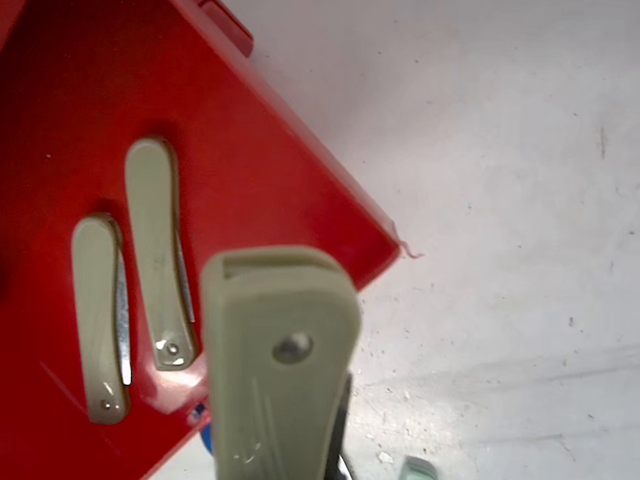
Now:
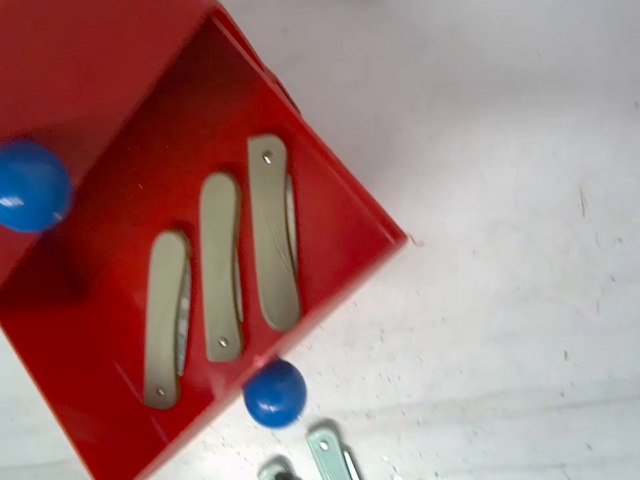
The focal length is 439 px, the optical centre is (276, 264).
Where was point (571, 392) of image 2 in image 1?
[574, 361]
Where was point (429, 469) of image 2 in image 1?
[417, 445]
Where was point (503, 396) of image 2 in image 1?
[499, 367]
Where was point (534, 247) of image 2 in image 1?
[541, 198]
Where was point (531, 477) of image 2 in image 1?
[526, 449]
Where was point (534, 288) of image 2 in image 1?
[539, 247]
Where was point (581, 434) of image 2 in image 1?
[583, 404]
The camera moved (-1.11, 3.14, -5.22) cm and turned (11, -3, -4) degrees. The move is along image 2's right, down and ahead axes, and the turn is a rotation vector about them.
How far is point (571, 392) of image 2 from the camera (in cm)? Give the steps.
Same point in image 1: (574, 361)
Lens distortion: small, but non-square pixels can throw off triangulation
Depth by eye ≈ 26.7 cm
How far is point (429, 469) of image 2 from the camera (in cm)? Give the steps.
Same point in image 1: (417, 445)
Lens distortion: small, but non-square pixels can throw off triangulation
Depth by eye ≈ 29.2 cm
